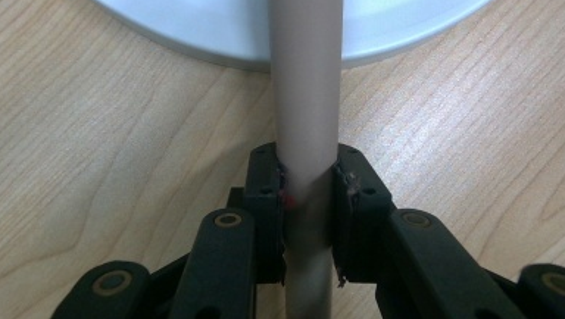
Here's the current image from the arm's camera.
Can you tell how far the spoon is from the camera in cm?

Not in view

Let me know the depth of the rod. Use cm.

7.4 centimetres

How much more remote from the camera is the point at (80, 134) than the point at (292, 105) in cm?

3.1 centimetres

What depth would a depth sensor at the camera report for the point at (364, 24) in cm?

10.2 centimetres

